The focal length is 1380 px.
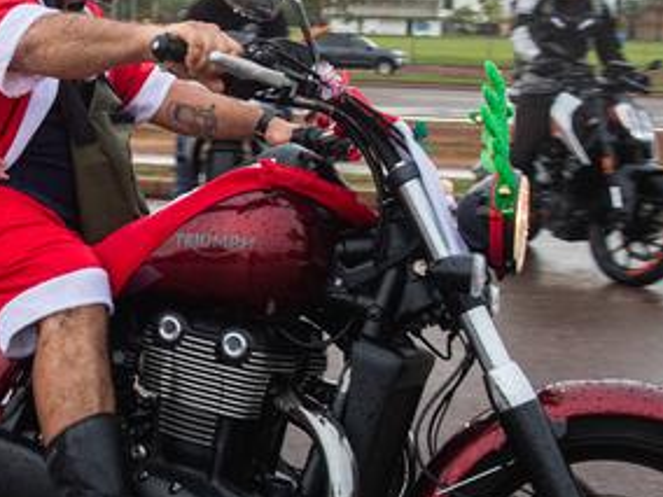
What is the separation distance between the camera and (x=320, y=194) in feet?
9.44

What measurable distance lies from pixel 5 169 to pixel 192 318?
0.60 m

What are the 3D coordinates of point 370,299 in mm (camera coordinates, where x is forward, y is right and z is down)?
(2849, 77, 105)

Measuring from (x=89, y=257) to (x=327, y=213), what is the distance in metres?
0.52

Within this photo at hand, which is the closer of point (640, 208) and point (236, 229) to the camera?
point (236, 229)

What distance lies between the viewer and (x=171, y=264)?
2872 millimetres

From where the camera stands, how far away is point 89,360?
114 inches

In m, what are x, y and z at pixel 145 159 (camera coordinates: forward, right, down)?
(12.74, -1.72, -0.82)

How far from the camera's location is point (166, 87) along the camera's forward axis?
356cm

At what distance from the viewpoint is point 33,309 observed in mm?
2892

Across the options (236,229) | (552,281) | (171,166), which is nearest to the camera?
(236,229)

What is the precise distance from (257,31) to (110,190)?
0.56 metres

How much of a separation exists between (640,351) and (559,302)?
111 centimetres

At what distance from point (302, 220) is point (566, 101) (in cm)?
607

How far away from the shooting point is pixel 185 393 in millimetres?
2907

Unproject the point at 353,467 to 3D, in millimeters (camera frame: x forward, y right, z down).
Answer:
(2796, 43, 439)

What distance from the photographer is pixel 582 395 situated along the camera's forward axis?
9.24 feet

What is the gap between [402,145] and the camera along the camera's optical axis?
286 cm

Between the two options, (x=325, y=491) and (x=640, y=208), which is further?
(x=640, y=208)

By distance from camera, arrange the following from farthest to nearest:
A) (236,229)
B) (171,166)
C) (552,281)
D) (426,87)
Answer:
1. (426,87)
2. (171,166)
3. (552,281)
4. (236,229)

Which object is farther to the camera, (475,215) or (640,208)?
(640,208)

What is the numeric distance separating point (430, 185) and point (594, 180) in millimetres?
5868

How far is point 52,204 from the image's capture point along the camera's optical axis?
10.4 feet
